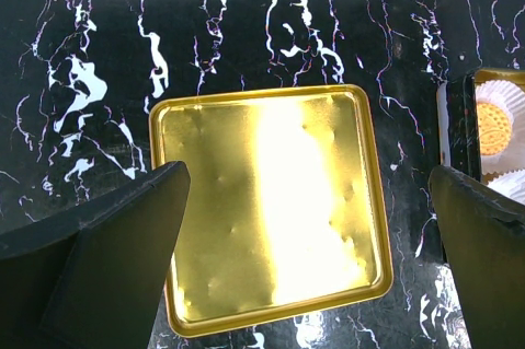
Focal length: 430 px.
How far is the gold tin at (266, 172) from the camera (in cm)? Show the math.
True size ≈ 17.9 cm
Endpoints: (257, 91), (282, 317)
Apparent size = √((282 - 257)² + (317 - 91)²) = 227 px
Depth = focal length · true size / apparent size = 430 · 17.9 / 227 = 33.9 cm
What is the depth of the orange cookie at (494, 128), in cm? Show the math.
True size ≈ 4.4 cm
Endpoints: (492, 104), (497, 153)
Apparent size = √((497 - 492)² + (153 - 104)²) = 49 px
Depth = focal length · true size / apparent size = 430 · 4.4 / 49 = 38.6 cm
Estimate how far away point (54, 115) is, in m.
0.312
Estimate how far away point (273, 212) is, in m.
0.340
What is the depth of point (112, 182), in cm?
31.5
